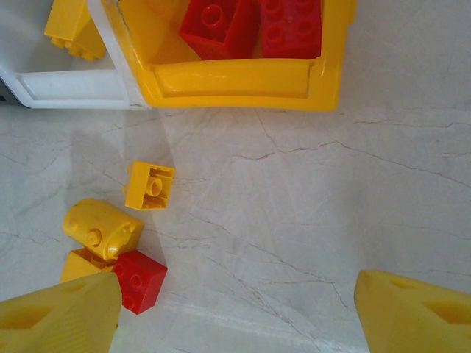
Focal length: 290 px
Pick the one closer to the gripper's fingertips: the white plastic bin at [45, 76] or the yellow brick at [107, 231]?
The yellow brick

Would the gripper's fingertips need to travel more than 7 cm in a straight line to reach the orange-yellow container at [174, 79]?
Yes

